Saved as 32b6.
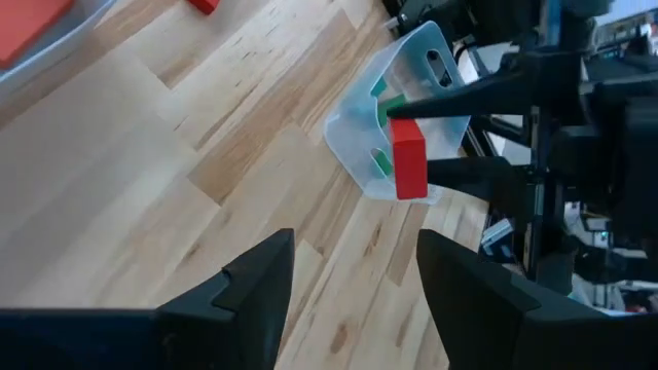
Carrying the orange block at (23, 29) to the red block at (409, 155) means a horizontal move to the right in the frame.
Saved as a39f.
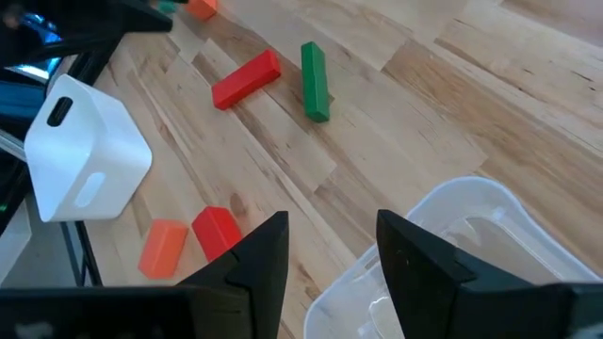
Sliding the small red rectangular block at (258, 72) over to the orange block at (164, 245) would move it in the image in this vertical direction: down.
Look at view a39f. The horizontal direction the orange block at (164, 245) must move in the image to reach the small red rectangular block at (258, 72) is right.
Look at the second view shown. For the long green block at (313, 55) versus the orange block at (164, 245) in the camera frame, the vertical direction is up.
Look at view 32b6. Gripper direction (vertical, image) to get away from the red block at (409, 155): down.
